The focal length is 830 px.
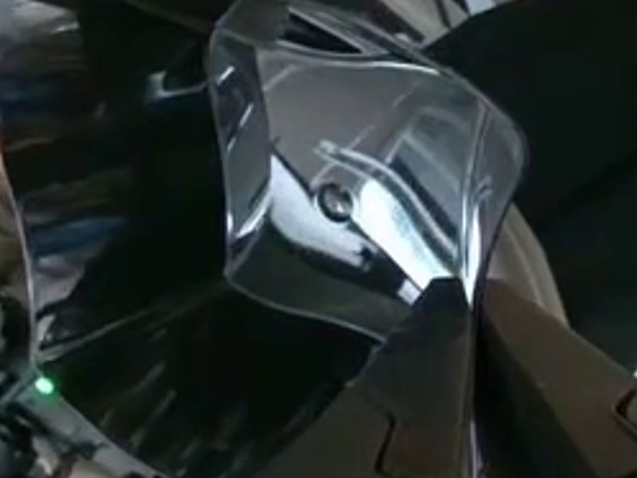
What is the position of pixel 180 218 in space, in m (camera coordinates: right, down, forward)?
(-0.025, -0.004, 0.156)

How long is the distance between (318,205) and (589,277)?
75.9 centimetres

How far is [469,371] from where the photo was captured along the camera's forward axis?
83 mm

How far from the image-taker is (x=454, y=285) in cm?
10.4

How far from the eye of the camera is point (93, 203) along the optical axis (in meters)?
0.154

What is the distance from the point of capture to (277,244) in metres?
0.144

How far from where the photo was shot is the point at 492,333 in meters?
0.089

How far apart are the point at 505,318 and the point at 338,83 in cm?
5.7

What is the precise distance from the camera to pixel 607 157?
2.854ft

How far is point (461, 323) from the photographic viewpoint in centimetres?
9.0

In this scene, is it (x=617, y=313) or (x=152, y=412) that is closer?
(x=152, y=412)

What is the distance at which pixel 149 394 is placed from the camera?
0.497 feet

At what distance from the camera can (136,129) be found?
15.3 cm

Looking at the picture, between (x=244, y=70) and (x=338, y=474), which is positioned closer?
(x=338, y=474)

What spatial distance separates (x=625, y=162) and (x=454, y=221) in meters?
0.823

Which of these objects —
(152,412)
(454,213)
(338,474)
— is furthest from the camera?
(152,412)

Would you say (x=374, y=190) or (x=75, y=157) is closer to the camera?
(x=374, y=190)

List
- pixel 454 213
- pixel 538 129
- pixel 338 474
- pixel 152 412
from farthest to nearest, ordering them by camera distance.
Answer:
pixel 538 129
pixel 152 412
pixel 454 213
pixel 338 474

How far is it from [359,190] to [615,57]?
82.5 cm

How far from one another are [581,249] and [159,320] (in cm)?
75.2

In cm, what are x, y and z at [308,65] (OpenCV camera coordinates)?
(-0.1, -2.9, 13.5)

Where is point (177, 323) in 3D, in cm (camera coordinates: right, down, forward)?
(-2.5, 1.5, 15.5)
